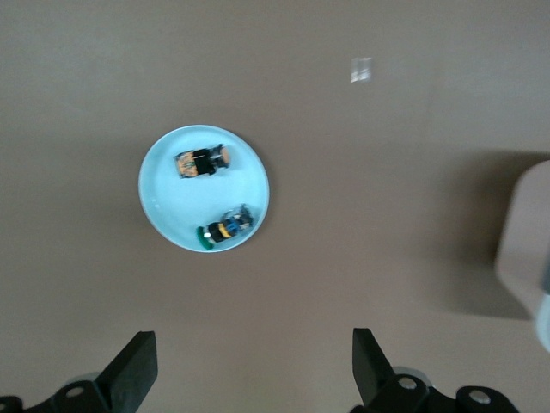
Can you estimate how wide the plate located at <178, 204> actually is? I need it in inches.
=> Approx. 7.3 in
